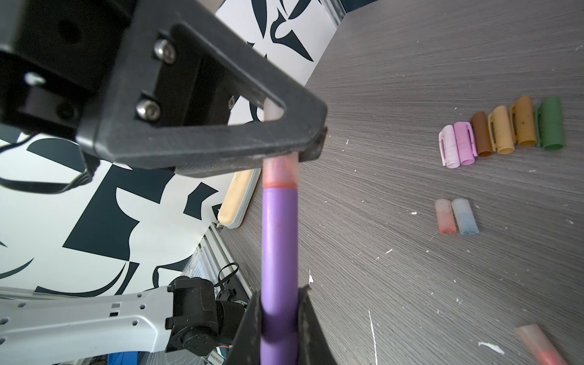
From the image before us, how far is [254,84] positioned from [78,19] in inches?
2.35

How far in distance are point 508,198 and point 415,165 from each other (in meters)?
0.10

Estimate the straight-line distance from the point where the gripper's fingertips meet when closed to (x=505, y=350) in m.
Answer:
0.23

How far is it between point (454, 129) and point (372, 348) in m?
0.28

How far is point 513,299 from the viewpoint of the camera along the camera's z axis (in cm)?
18.9

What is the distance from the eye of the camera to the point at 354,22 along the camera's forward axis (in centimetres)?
55.8

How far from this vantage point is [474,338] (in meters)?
0.19

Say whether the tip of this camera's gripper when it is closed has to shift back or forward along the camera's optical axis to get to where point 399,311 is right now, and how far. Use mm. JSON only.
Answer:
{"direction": "forward", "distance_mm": 147}

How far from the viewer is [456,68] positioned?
12.37 inches

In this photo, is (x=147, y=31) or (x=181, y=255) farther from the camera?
(x=181, y=255)

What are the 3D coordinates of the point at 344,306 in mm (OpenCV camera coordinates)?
(90, 160, 285)

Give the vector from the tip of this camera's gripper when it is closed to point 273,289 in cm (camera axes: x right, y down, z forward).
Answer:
(-0.1, -1.3, -1.6)

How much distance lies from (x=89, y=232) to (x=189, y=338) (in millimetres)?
395

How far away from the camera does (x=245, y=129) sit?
0.07 metres

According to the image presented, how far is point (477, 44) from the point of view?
307 millimetres

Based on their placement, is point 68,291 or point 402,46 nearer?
point 402,46

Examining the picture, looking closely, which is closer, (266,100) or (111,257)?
(266,100)

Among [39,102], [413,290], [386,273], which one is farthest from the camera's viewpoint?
[386,273]

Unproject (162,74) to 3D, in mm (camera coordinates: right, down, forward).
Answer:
(-43, -38, 76)

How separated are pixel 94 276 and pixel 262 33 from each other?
0.74m

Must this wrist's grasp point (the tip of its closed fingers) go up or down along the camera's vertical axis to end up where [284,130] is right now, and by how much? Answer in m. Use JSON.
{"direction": "up", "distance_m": 0.068}

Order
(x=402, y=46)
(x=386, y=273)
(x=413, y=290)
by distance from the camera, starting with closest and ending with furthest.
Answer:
1. (x=413, y=290)
2. (x=386, y=273)
3. (x=402, y=46)

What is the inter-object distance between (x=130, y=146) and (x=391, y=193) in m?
0.32

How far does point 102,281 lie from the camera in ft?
1.75

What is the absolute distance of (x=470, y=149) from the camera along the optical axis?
0.817ft

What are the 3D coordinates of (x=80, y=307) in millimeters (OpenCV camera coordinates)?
(-242, 140, 247)

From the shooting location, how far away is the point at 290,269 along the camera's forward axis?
80 millimetres
